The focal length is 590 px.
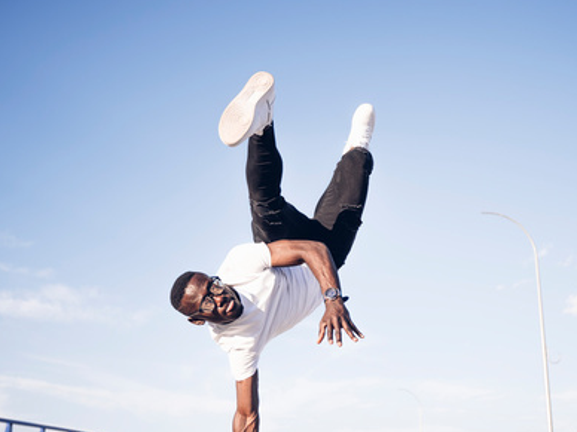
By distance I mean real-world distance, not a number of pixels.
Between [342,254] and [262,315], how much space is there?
1.24m

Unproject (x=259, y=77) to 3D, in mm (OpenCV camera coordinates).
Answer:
(-230, -1164, 5165)

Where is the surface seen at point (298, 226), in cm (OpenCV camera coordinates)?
(10, 10, 529)

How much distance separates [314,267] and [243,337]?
2.62 ft

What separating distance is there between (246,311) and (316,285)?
84 centimetres

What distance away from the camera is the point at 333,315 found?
4.05 m

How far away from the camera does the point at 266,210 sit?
5089mm

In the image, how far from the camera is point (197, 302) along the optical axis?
4.46 m

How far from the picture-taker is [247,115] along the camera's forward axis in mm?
4825

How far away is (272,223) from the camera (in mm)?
5135

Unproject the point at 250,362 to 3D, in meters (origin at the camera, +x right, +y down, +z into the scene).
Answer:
(-0.29, 1.17, 4.69)

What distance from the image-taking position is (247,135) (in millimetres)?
4849

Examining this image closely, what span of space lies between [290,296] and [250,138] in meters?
1.36

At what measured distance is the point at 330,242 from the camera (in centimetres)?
546

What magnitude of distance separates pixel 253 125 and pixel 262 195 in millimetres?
583

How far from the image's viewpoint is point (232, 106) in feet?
16.3

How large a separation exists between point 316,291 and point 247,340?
853mm

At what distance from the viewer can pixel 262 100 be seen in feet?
16.1
